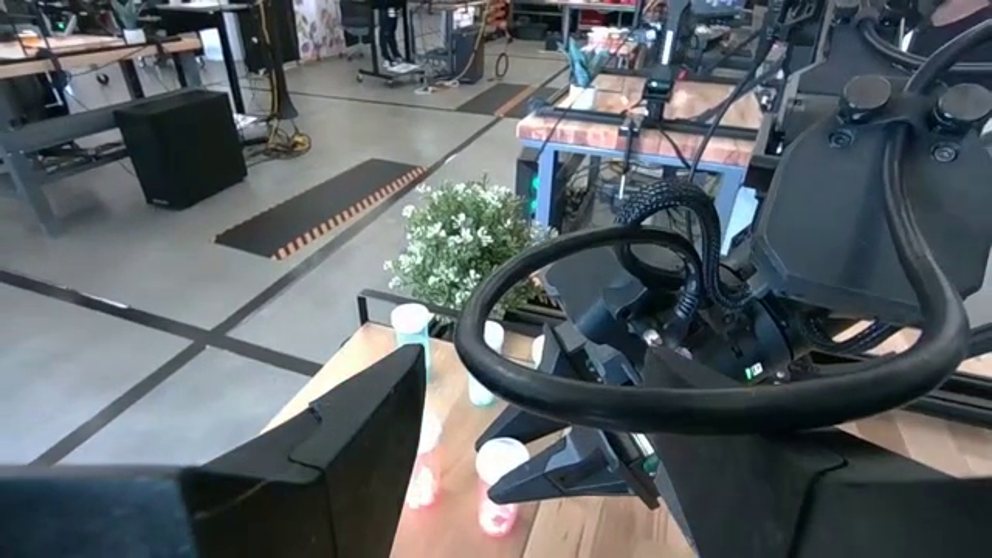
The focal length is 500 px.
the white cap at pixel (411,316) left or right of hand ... left
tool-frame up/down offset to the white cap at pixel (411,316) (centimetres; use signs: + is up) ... -9.2
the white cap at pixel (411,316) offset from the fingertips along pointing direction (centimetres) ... 23.9
